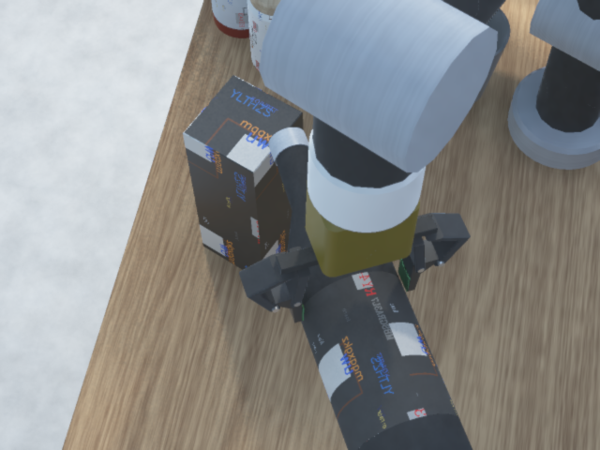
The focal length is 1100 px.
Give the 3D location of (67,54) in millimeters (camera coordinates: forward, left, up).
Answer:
(2074, 440, 321)

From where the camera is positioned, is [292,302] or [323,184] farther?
[292,302]

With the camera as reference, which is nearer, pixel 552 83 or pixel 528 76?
pixel 552 83

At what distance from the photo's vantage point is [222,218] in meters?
0.976

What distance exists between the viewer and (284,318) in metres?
1.019

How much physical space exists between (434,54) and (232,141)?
0.387 meters

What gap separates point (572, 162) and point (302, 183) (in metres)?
0.376

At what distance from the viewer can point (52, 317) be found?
180.7 cm

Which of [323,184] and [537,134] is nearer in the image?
[323,184]

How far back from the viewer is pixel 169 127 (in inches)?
44.28

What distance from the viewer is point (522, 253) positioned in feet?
3.443

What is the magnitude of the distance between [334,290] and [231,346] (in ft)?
0.932

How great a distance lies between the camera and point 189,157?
0.915 m

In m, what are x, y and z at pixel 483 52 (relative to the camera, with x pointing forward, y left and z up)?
(0.548, -0.091, 0.086)

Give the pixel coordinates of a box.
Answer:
(240, 173)

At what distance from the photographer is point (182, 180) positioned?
1.094 metres

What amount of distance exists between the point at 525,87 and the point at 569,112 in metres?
0.070

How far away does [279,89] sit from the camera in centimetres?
56.8
